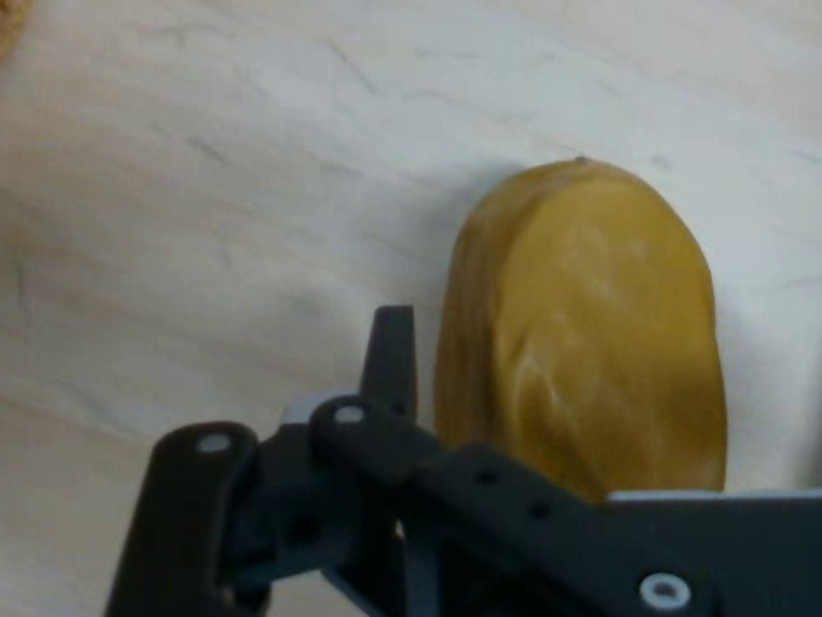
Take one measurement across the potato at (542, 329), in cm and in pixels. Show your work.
True size ≈ 5.5 cm
Opposite edges: (441, 329), (714, 329)
Apparent size = 714 - 441 = 273 px
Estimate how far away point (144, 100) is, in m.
0.234
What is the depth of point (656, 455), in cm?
18.0
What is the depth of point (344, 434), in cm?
13.1
